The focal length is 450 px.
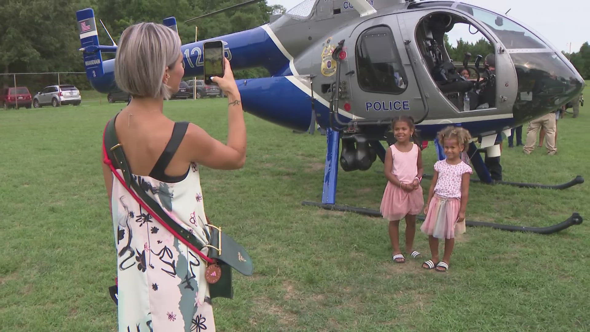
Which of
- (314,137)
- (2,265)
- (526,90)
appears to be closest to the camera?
(2,265)

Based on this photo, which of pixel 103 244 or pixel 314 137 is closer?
pixel 103 244

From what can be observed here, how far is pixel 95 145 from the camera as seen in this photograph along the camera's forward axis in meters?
10.7

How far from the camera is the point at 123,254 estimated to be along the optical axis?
5.48 feet

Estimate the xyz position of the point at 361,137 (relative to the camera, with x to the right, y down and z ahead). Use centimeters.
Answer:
(82, -36, 562)

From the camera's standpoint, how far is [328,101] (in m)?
5.86

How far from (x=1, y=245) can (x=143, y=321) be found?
12.5ft

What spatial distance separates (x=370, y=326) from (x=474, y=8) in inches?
155

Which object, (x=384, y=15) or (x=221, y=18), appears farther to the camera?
(x=221, y=18)

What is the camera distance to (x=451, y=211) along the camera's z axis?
3.72 meters

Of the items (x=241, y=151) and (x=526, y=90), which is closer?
(x=241, y=151)

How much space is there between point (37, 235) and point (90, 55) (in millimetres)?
4481

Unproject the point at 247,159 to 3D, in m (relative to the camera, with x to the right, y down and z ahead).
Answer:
(-0.96, -0.13, 9.23)

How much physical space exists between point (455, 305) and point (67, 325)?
2768 millimetres

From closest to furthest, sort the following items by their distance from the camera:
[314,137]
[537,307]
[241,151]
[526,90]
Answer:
[241,151], [537,307], [526,90], [314,137]

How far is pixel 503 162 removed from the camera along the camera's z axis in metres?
8.54

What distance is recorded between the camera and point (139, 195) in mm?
1598

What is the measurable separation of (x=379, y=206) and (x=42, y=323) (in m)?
4.06

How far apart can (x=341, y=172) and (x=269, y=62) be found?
2358 millimetres

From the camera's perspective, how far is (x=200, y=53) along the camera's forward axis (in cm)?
717

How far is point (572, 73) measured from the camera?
4.98 meters

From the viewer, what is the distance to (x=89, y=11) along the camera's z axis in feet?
27.8

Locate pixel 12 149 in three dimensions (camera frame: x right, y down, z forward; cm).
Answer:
(-626, -36, 1003)
